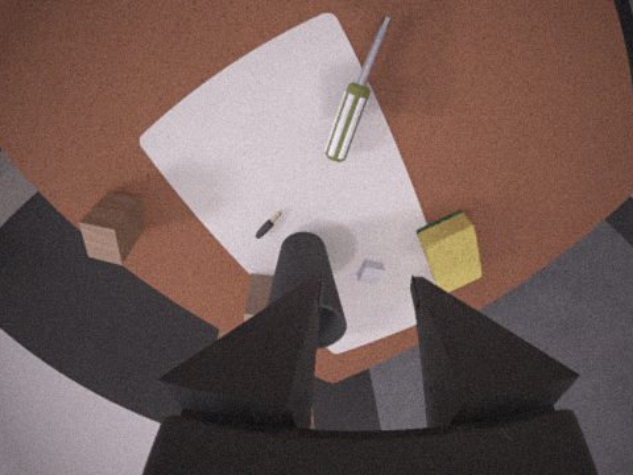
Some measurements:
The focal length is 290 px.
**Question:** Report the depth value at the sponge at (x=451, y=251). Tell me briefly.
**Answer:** 30.9 cm.

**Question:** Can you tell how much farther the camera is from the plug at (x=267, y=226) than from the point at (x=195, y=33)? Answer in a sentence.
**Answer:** I'd say 11.4 cm.

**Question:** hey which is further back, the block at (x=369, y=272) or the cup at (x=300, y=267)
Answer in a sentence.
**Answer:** The more distant is the block.

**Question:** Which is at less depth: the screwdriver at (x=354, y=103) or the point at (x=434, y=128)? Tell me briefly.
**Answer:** The screwdriver at (x=354, y=103), by the look of it.

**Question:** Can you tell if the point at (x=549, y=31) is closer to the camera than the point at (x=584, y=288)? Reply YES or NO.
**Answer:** YES

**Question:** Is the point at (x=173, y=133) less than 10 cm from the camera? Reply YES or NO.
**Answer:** NO

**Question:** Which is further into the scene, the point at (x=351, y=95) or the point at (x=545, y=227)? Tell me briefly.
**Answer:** the point at (x=545, y=227)

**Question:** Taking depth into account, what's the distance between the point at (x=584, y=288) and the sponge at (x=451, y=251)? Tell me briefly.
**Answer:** Close to 47.5 cm.

